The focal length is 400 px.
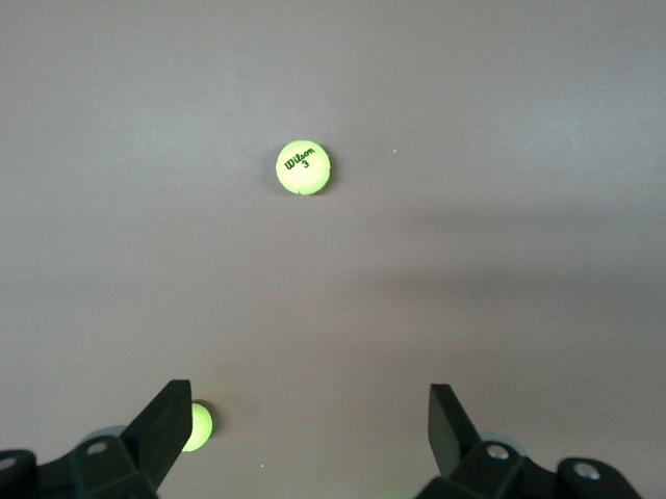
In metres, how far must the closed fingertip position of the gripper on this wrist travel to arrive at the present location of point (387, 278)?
0.42

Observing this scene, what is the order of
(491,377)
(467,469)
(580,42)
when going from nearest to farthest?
(467,469), (580,42), (491,377)

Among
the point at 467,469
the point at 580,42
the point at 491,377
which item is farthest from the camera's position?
the point at 491,377

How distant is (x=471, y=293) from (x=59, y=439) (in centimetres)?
69.3

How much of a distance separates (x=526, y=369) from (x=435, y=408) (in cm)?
53.1

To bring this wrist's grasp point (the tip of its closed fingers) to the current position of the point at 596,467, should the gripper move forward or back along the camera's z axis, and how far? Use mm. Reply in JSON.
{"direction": "back", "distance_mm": 69}

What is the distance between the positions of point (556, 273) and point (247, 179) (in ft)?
1.50

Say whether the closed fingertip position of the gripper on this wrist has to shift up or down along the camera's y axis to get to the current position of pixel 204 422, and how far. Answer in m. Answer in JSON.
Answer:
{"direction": "down", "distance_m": 0.190}

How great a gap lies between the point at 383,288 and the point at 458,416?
18.13 inches

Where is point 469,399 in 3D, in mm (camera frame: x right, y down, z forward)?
(204, 223, 612)

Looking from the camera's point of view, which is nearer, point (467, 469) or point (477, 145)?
point (467, 469)

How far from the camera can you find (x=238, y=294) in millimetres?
591

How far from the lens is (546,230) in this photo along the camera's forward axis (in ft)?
1.83

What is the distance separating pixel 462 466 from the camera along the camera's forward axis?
101 millimetres

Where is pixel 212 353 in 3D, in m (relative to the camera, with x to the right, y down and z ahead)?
(-0.188, 0.152, 0.611)

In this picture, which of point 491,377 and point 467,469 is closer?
point 467,469

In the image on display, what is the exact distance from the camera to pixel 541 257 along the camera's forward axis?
0.57 meters

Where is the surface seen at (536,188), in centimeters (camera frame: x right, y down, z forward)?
(27.3, -8.9, 54.8)

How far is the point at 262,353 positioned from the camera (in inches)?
23.94

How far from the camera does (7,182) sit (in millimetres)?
570

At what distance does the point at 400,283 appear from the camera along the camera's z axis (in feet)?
1.90

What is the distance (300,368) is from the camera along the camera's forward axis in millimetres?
611

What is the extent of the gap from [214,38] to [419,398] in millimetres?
586

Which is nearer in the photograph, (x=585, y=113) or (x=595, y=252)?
(x=585, y=113)

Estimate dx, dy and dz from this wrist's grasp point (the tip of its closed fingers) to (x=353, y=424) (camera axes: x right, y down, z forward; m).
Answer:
(0.037, 0.204, 0.463)

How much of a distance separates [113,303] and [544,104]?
669mm

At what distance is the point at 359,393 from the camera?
0.62m
